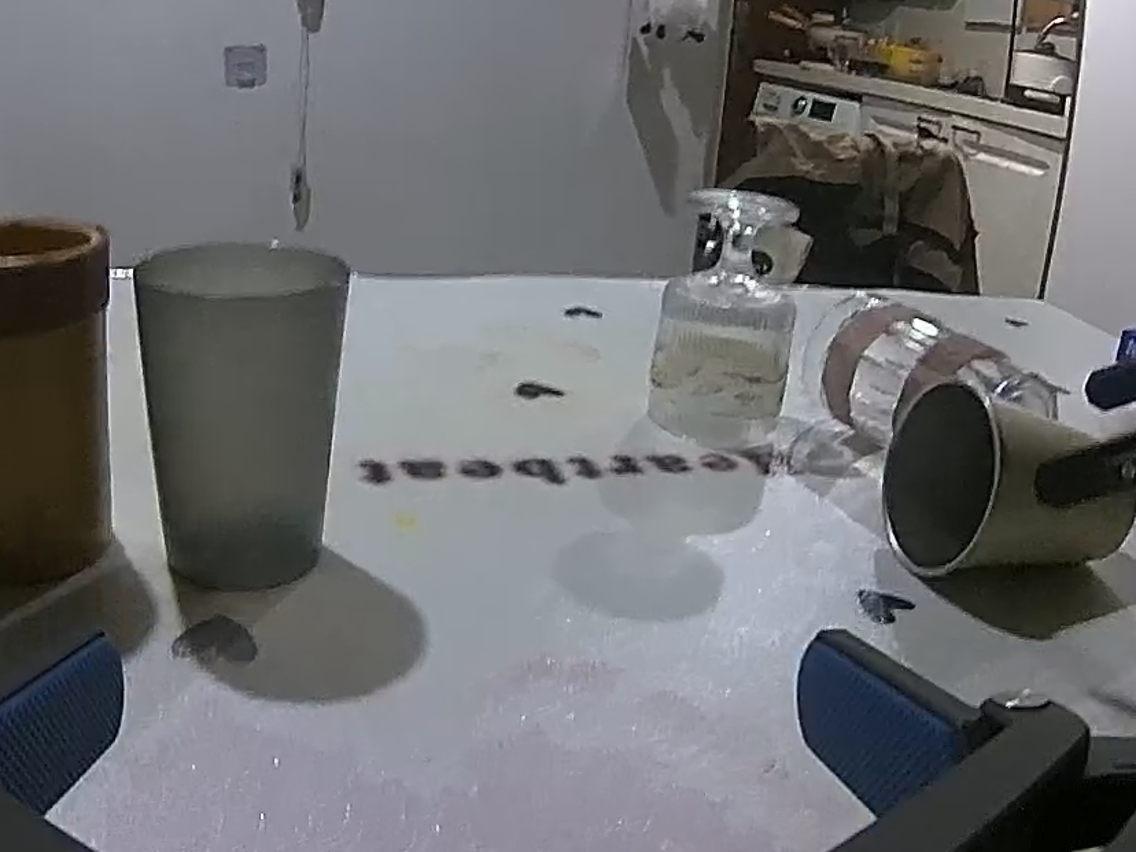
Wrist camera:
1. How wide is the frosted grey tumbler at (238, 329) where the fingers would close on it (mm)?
My estimate is 64 millimetres.
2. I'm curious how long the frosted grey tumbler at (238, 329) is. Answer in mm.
Estimated 125 millimetres.
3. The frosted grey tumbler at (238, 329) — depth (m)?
About 0.319 metres.
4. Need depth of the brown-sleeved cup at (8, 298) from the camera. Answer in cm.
The camera is 30.9 centimetres from the brown-sleeved cup at (8, 298).
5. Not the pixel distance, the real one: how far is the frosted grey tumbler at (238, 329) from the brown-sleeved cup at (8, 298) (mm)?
approx 77 millimetres
